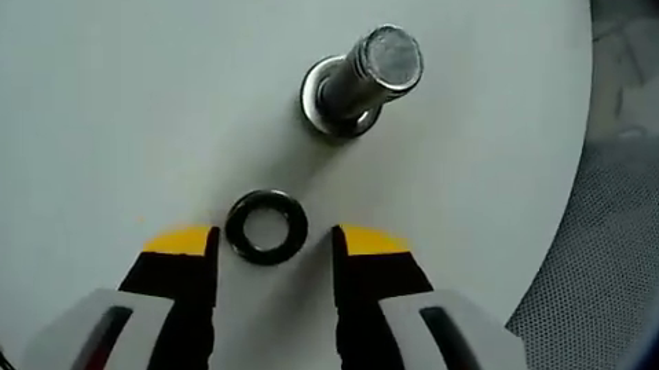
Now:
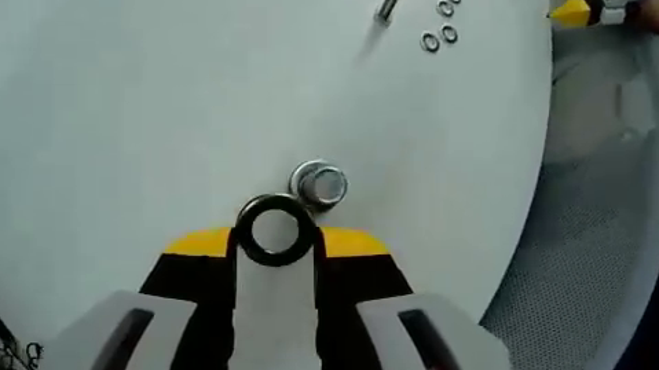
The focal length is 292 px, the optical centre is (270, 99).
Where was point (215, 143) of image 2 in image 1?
[194, 32]
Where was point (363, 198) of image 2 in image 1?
[405, 128]
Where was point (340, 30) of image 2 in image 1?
out of view
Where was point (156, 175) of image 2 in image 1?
[108, 77]
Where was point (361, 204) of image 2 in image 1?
[401, 135]
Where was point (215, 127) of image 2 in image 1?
[197, 11]
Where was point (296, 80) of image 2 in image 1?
out of view
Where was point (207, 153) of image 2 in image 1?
[181, 45]
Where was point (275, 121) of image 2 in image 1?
[284, 7]
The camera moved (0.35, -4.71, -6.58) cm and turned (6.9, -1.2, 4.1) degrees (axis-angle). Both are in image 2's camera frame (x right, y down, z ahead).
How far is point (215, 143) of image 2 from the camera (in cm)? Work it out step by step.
Same point in image 1: (194, 32)
Lens distortion: small
With the camera's turn undone = (194, 32) rotated by (-6.9, 1.2, -4.1) degrees = (199, 74)
Disparity in y = 74 - 143 = -69 px
Pixels from centre = 74 - 99 = -25 px
Depth = (focal length * move down - pixels from centre * move ahead) / disparity = (292 * (-4.71) - (-25) * (-6.58)) / (-69) = (-1375.32 - 164.5) / (-69) = -1539.82 / (-69) = 22.3 cm
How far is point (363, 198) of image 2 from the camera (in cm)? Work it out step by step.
Same point in image 1: (405, 128)
Lens distortion: too large to triangulate
Depth by eye: about 19.6 cm
